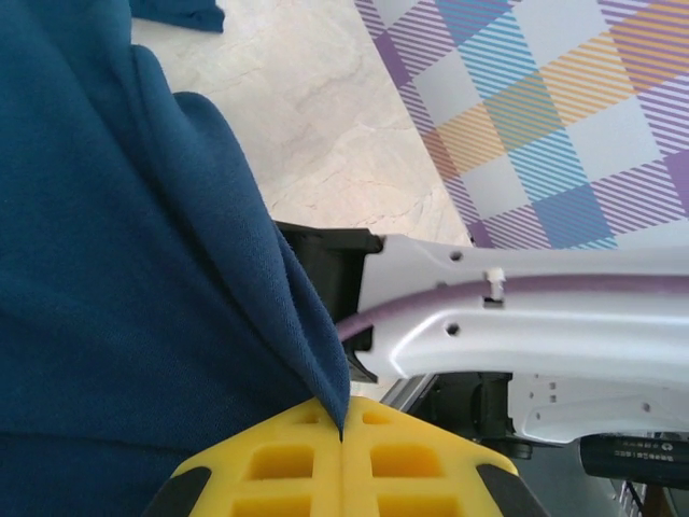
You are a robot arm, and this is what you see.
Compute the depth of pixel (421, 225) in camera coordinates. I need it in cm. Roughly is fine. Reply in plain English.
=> Relative to the camera, pixel (421, 225) sits at a depth of 59 cm.
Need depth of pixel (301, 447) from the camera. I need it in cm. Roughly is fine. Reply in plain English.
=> Along the camera's viewing axis, pixel (301, 447) is 7 cm out.
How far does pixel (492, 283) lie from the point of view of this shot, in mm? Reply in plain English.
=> From the viewpoint of this photo, pixel (492, 283) is 174 mm away.
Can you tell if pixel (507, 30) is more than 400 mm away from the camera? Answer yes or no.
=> Yes
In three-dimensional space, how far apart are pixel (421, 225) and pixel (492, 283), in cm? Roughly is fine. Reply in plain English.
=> Pixel (492, 283) lies at a distance from pixel (421, 225) of about 43 cm.
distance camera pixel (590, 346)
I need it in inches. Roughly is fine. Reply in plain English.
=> The camera sees pixel (590, 346) at a depth of 6 in.
